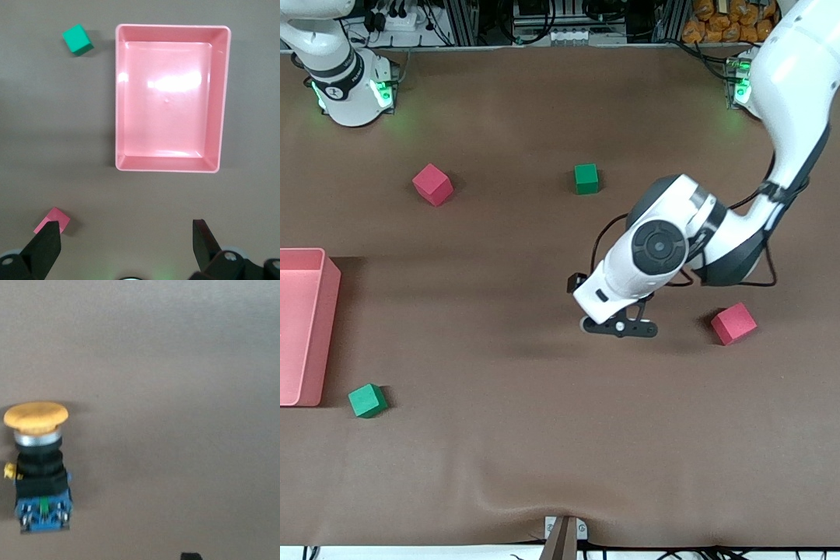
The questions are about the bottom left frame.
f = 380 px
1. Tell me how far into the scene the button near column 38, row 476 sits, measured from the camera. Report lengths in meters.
0.226 meters.
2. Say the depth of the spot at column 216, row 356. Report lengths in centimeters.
26.5 centimeters.
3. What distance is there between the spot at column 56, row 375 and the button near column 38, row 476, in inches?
2.6 inches.
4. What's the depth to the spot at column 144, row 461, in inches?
10.7 inches.
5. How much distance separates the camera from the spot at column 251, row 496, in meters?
0.302 meters.
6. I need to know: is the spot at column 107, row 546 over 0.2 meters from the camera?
Yes.
